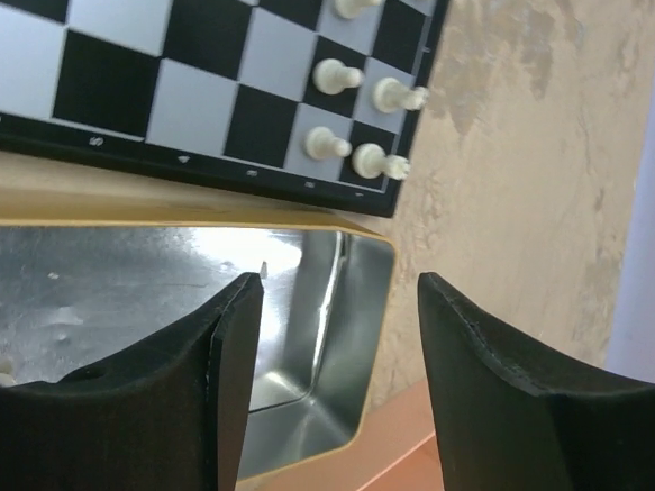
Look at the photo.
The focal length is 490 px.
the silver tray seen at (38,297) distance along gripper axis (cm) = 1.8
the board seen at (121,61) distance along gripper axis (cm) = 7.7
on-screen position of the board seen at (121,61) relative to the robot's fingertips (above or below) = above
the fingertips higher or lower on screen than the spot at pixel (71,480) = higher
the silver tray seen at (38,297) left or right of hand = left
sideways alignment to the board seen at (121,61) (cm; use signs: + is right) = -7.9
